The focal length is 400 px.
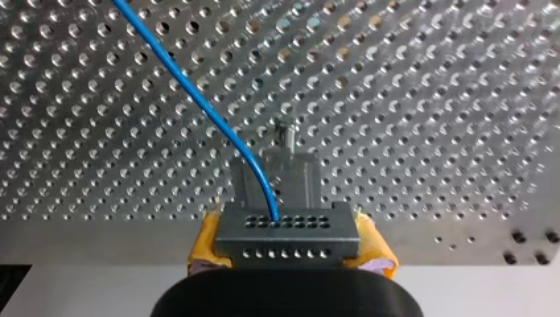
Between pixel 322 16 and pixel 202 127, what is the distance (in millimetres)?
124

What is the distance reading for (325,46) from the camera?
273 mm

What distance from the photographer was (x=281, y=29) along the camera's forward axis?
0.27 metres

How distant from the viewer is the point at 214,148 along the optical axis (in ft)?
1.07

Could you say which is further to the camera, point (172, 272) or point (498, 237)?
point (172, 272)

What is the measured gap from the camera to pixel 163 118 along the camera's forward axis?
0.31 meters

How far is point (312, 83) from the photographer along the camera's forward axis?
291mm

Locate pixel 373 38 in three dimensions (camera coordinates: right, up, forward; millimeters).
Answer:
(62, 88, 268)

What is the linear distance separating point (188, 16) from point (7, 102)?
6.48 inches

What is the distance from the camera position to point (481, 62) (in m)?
0.28

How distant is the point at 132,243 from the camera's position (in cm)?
40.0

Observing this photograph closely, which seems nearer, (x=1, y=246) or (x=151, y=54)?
(x=151, y=54)

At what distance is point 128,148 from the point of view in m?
0.33

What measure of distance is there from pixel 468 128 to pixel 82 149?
312 millimetres

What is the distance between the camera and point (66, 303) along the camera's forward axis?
0.50 m

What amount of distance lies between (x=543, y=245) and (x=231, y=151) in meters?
0.31

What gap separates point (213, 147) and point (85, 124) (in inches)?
4.02

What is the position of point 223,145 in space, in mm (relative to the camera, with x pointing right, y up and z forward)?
(-47, 19, 326)

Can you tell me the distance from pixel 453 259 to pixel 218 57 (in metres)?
0.30

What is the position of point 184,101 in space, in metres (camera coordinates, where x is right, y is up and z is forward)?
(-0.074, 0.052, 0.302)

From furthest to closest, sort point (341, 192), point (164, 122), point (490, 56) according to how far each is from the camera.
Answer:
point (341, 192) > point (164, 122) > point (490, 56)

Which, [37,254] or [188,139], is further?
[37,254]

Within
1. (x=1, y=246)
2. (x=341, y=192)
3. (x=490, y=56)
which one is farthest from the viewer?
(x=1, y=246)
